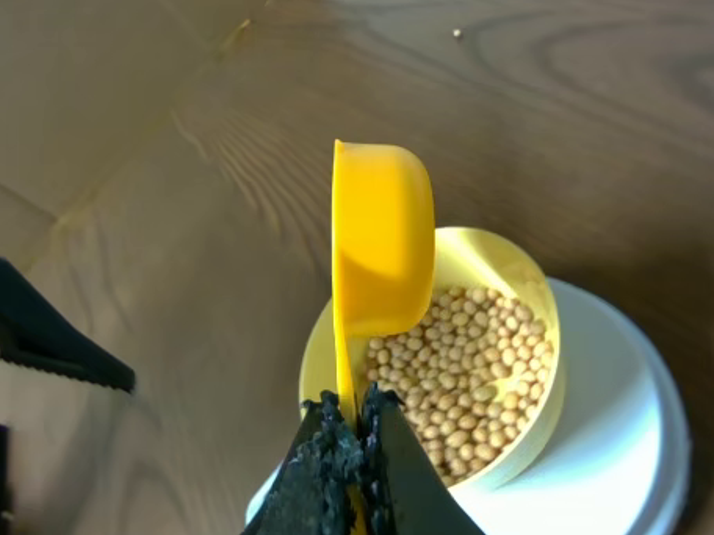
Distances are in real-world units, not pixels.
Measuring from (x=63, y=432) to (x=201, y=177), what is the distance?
321mm

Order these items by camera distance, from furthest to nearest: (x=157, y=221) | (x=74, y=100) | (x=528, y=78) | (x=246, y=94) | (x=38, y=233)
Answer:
(x=38, y=233), (x=74, y=100), (x=246, y=94), (x=157, y=221), (x=528, y=78)

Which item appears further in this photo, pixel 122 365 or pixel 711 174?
pixel 711 174

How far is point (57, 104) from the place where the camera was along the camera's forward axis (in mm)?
755

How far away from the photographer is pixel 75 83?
0.756 m

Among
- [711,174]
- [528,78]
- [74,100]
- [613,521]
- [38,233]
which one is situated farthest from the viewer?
[38,233]

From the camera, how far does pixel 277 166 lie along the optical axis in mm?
526

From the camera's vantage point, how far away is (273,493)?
0.213 ft

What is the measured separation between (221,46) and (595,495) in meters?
0.848

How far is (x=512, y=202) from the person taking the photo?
32.8cm

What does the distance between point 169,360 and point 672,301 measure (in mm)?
388

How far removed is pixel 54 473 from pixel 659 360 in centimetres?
50.7

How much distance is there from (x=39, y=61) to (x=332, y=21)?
441 millimetres

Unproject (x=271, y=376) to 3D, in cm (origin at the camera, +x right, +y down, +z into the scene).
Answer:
(-6.3, 7.9, 37.1)

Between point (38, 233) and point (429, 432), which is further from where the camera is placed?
point (38, 233)

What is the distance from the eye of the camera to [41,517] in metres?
0.443

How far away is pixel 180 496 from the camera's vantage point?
359 millimetres

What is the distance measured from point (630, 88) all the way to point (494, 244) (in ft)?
0.619

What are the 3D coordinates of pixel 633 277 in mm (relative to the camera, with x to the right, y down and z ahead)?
(139, 5, 261)

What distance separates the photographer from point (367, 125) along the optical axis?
0.470 meters

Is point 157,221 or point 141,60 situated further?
point 141,60

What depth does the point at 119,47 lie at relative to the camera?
0.763 metres

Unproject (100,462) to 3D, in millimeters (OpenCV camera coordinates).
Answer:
(-223, 170, 435)
